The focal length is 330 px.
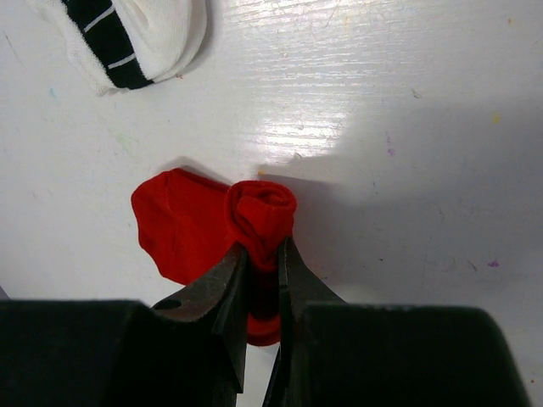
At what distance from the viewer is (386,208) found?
0.129m

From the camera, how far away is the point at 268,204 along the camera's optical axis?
13.2 cm

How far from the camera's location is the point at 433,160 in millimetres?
112

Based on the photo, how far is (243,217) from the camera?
0.438ft

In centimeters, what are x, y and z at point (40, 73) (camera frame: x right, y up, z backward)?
(-13.9, 7.5, -19.3)

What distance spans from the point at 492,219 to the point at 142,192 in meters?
0.159

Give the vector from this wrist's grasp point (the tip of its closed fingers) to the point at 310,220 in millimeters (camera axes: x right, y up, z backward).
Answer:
(20, 10, -1)

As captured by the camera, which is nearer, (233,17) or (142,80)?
(233,17)

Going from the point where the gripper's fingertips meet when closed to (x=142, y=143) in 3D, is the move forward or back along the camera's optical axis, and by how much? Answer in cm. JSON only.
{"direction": "forward", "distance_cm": 3.0}

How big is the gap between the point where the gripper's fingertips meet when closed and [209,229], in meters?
0.037

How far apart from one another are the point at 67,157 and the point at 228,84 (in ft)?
0.504

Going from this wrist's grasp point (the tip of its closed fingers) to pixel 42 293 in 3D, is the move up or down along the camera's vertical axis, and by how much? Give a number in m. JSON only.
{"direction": "down", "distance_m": 0.099}

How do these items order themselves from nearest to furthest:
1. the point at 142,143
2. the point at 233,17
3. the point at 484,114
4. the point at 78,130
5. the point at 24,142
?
the point at 484,114
the point at 233,17
the point at 142,143
the point at 78,130
the point at 24,142

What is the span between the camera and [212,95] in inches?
5.58

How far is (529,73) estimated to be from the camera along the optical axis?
0.290 ft

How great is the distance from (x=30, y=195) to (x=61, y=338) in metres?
0.322

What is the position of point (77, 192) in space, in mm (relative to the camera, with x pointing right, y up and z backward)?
(-147, 7, -243)

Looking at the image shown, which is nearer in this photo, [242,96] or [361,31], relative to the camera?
[361,31]

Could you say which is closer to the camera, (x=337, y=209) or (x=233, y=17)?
(x=233, y=17)

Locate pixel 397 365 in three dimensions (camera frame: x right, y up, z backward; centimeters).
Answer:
(1.1, -1.5, -3.0)

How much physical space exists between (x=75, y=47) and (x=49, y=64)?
2.23 inches

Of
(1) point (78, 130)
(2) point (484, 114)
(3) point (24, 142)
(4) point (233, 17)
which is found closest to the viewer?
(2) point (484, 114)

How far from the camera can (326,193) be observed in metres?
0.139

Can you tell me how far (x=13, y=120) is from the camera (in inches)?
9.30

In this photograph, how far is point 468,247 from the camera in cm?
12.1

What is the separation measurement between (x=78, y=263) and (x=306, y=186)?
270mm
